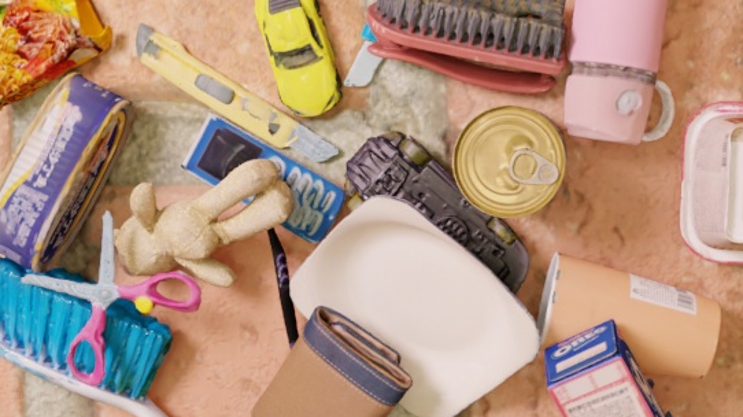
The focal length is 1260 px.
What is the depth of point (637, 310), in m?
0.86
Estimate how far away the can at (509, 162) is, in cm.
88.6
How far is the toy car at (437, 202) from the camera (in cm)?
92.8
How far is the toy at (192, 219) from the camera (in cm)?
92.3
